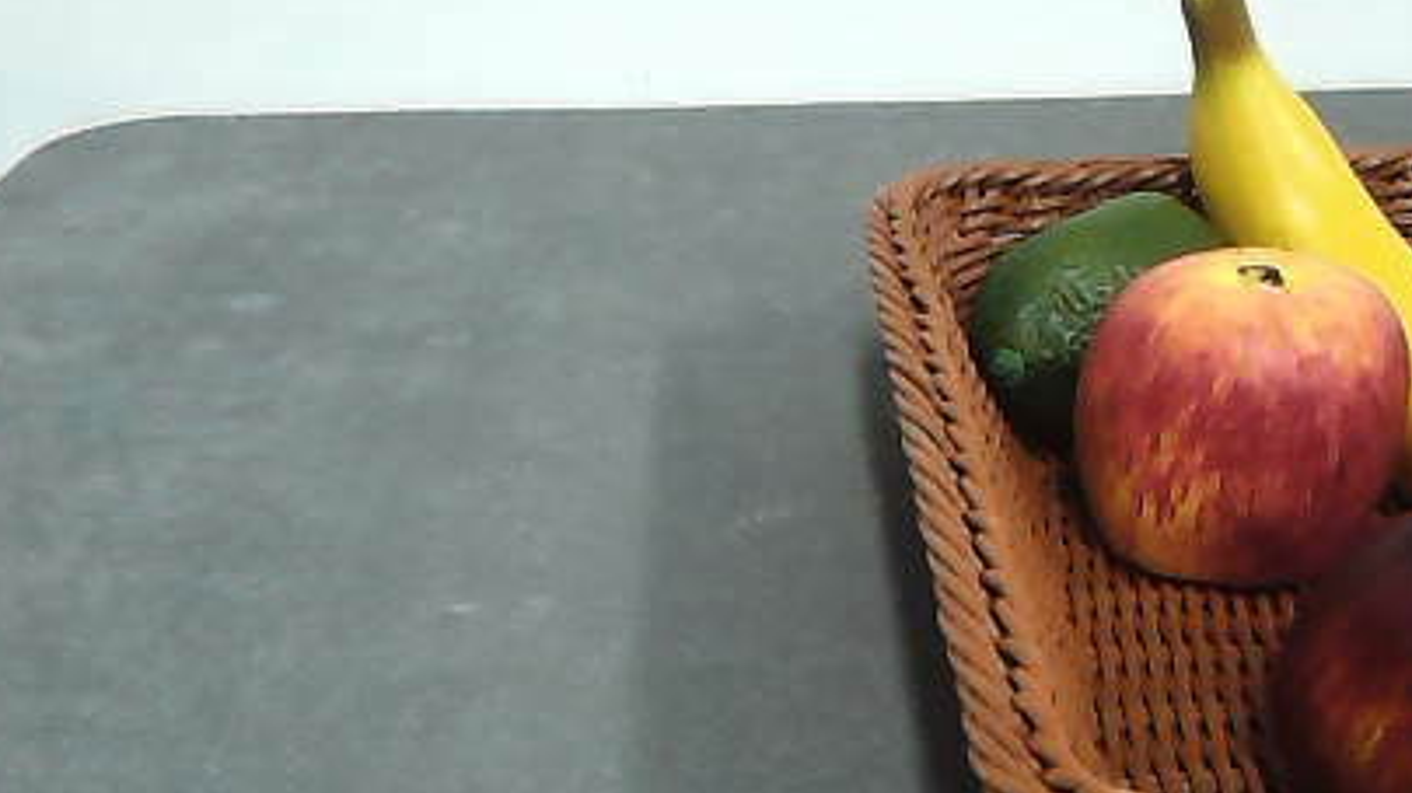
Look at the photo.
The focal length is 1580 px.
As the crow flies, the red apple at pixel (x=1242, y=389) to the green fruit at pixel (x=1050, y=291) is 78 mm.
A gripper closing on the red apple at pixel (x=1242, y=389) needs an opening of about 67 mm.
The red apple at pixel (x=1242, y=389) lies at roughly 318 mm from the camera.
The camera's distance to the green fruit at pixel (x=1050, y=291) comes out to 385 mm.
